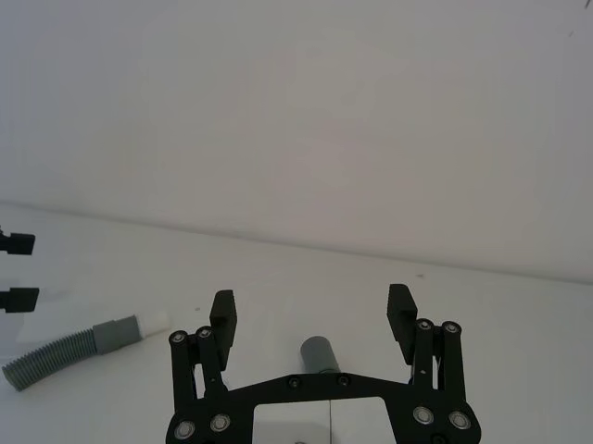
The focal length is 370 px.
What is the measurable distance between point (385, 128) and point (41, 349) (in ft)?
1.324

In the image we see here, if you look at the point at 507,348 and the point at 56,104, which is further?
the point at 56,104

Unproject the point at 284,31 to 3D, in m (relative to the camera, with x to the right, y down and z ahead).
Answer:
(-0.015, -0.208, 0.395)

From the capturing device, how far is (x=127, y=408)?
0.905ft

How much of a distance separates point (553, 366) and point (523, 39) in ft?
1.042

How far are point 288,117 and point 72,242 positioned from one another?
34.0 cm

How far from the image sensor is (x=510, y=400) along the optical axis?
0.299m

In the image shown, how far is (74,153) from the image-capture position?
1.723 ft

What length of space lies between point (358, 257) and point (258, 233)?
0.488 ft

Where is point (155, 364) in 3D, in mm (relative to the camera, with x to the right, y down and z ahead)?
(-124, 124, 314)

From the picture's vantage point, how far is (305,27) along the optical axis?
390 millimetres

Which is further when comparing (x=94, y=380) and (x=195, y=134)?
(x=195, y=134)

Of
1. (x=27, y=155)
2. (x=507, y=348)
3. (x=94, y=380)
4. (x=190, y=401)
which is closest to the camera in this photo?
(x=190, y=401)

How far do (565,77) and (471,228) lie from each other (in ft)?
0.628

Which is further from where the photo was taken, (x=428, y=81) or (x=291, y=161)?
(x=291, y=161)

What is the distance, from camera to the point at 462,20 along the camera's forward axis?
36.0 centimetres

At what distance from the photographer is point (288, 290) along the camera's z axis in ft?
1.362

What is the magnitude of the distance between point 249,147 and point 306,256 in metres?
0.161

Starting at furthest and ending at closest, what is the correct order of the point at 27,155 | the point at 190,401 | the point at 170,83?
1. the point at 27,155
2. the point at 170,83
3. the point at 190,401

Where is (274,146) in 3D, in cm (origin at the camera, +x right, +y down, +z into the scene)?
(-3.0, -9.6, 46.4)

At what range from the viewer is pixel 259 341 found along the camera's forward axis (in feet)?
1.129

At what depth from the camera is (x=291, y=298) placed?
1.322 ft

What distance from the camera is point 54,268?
0.442 meters
